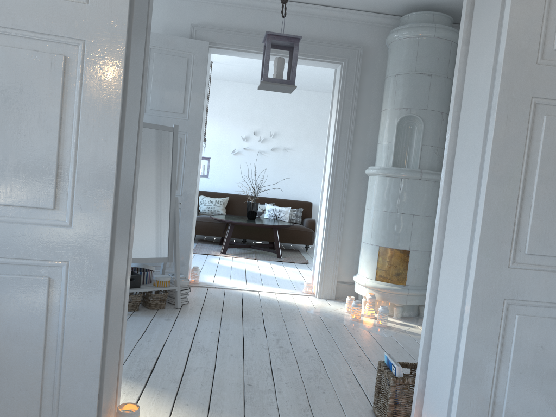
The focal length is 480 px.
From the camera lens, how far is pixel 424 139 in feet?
13.9

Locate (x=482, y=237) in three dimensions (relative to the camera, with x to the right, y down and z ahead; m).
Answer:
(0.72, 0.07, 1.70)

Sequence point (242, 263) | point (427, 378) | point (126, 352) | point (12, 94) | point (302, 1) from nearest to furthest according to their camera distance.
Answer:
1. point (12, 94)
2. point (427, 378)
3. point (126, 352)
4. point (302, 1)
5. point (242, 263)

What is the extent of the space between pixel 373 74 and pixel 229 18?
1497 mm

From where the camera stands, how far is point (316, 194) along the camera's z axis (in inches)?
346

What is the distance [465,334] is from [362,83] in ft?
11.4

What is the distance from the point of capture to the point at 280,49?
3.01 m

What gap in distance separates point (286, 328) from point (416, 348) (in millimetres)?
974

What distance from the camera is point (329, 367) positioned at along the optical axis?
117 inches

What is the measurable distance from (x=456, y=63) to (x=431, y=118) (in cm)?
230

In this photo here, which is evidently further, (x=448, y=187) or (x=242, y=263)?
(x=242, y=263)

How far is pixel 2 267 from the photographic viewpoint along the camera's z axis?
61.1 inches

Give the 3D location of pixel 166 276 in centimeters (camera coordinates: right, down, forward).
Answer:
(-91, 48, 394)

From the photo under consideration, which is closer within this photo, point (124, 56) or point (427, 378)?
point (124, 56)

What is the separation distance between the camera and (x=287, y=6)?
454 centimetres

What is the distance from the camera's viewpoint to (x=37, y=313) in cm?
158

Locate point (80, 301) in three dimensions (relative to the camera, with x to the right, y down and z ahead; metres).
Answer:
(-0.66, 0.28, 1.61)

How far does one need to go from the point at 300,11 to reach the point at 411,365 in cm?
349

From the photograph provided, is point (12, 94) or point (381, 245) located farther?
point (381, 245)

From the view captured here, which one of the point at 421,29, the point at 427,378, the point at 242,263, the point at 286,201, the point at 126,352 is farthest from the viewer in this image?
the point at 286,201

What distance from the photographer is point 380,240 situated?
4339 millimetres

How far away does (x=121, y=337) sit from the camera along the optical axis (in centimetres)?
198

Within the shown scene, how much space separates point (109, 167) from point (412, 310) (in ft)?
11.5
